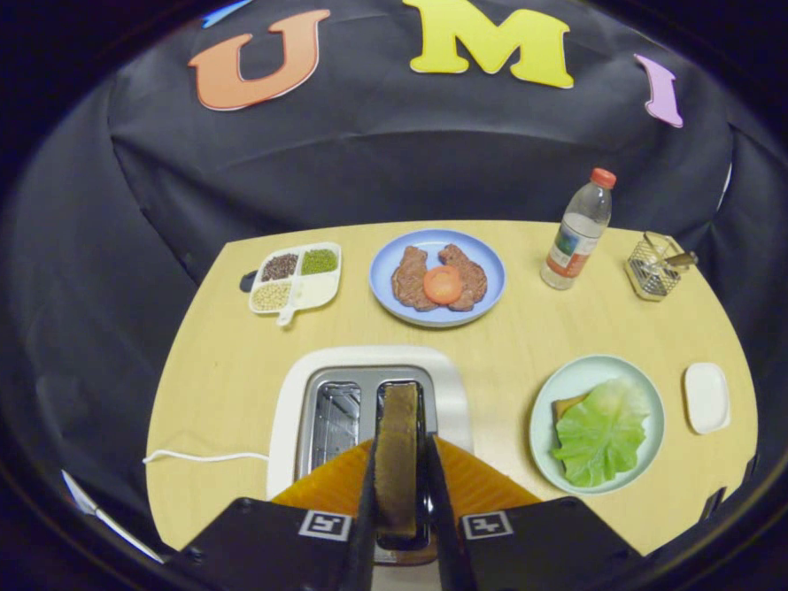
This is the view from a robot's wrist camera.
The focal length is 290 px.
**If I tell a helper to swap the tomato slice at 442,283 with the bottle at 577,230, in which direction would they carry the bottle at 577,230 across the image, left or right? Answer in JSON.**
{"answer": "left"}

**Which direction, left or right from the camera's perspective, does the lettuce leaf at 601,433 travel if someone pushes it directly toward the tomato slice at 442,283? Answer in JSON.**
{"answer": "left"}

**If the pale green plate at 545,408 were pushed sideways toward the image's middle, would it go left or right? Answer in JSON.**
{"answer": "left"}

